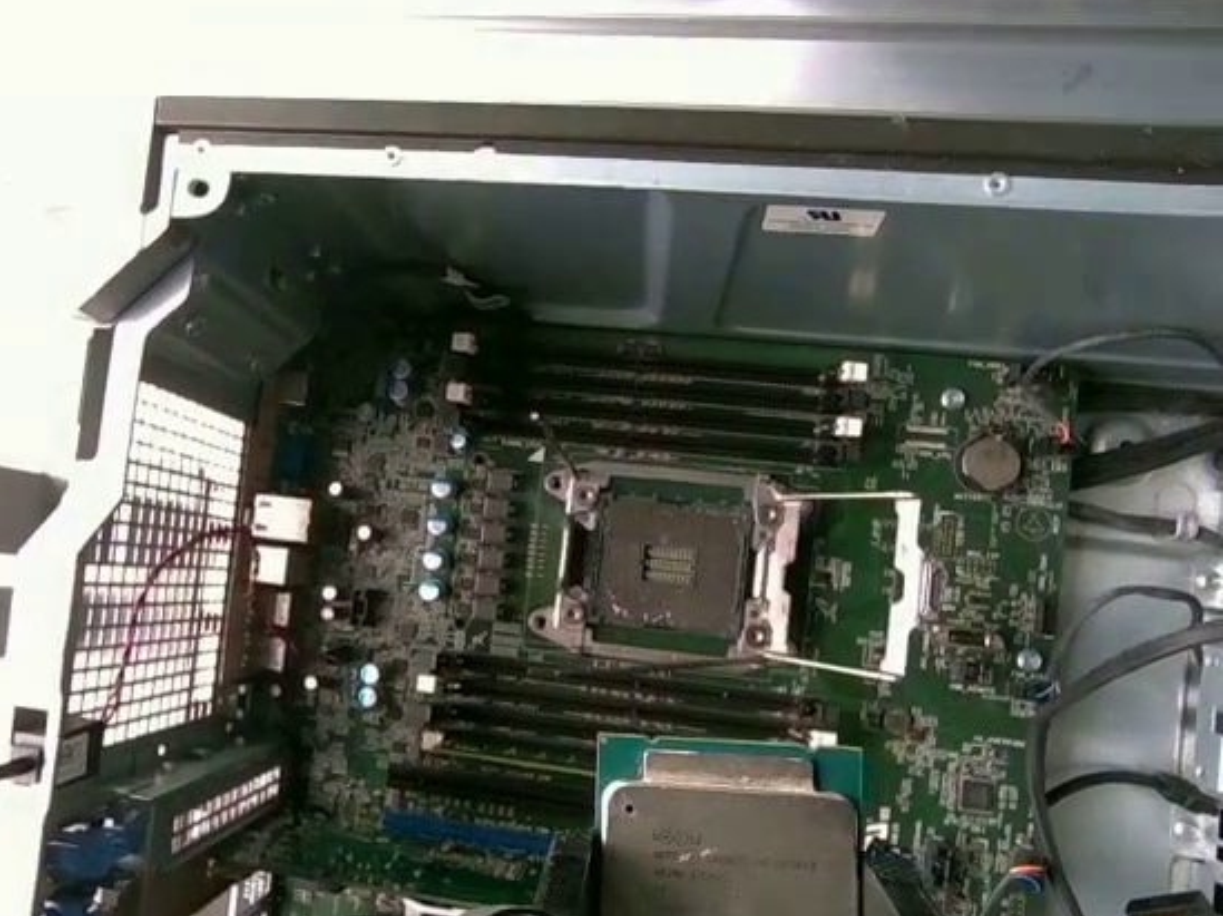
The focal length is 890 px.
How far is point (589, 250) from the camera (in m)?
0.283
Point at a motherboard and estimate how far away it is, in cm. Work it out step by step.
Pixel: (582, 536)
Endpoints: (259, 625), (1046, 670)
Apparent span = √((1046 − 259)² + (670 − 625)²) = 788 px
Real span ≈ 30.6 cm
Depth = focal length × real span / apparent span = 890 × 30.6 / 788 = 34.6 cm
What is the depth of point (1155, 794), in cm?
33.4
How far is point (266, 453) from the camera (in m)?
0.358
